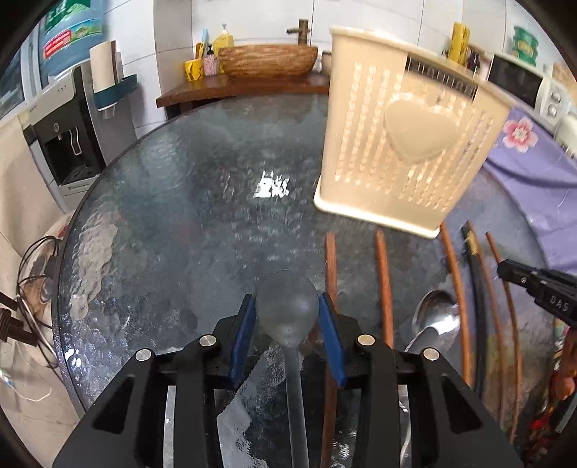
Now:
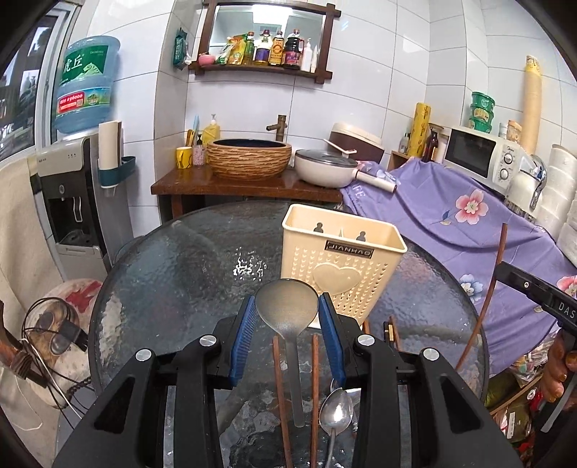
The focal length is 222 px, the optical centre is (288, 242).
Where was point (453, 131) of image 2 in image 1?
[496, 58]
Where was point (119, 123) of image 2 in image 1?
[113, 42]
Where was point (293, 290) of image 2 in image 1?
moved
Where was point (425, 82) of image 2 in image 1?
[461, 5]
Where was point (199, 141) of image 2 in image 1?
[210, 51]
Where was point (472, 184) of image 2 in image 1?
[520, 112]
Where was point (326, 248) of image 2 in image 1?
[408, 69]
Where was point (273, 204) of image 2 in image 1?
[301, 98]
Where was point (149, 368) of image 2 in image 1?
on the gripper
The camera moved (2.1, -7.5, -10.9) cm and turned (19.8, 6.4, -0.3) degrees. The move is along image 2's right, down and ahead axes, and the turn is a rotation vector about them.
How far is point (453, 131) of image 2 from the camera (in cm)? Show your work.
In image 1: (496, 58)
Lens distortion: too large to triangulate
Depth by eye ≈ 81.5 cm
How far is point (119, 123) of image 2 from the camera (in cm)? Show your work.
In image 1: (113, 42)
Lens distortion: too large to triangulate
Depth by eye ≈ 49.9 cm
